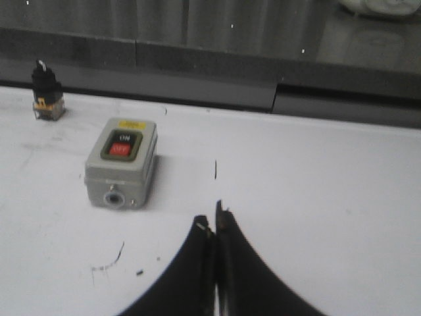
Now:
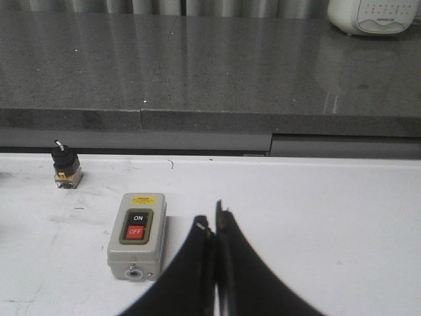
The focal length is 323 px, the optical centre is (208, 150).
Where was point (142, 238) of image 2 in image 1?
[128, 156]
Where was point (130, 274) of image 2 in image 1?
[110, 199]
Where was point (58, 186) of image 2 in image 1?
[37, 117]
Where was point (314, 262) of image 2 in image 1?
[319, 207]
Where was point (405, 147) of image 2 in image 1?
[415, 114]
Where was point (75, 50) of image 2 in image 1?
out of view
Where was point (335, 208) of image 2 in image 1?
[342, 162]
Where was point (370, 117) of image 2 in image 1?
[383, 72]
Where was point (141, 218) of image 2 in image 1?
[127, 138]
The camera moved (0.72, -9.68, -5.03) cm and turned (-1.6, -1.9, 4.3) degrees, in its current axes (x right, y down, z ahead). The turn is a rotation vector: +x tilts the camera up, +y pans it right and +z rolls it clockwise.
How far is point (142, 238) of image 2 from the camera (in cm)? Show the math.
In image 1: (128, 156)
Lens distortion: small
Corrected for the turn = (128, 156) rotated by (1.6, 1.9, -4.3) degrees = (140, 153)
Disparity in y = 153 - 238 = -85 px
Pixels from centre = 153 - 150 = 3 px
Depth = (focal length × move down - pixels from centre × move ahead) / disparity = (323 × (-9.68) - 3 × (-5.03)) / (-85) = (-3126.64 - (-15.09)) / (-85) = -3111.55 / (-85) = 36.6 cm
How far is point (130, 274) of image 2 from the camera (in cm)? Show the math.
In image 1: (110, 199)
Lens distortion: small
Corrected for the turn = (110, 199) rotated by (1.6, 1.9, -4.3) degrees = (125, 196)
Disparity in y = 196 - 274 = -78 px
Pixels from centre = 196 - 150 = 46 px
Depth = (focal length × move down - pixels from centre × move ahead) / disparity = (323 × (-9.68) - 46 × (-5.03)) / (-78) = (-3126.64 - (-231.38)) / (-78) = -2895.26 / (-78) = 37.1 cm
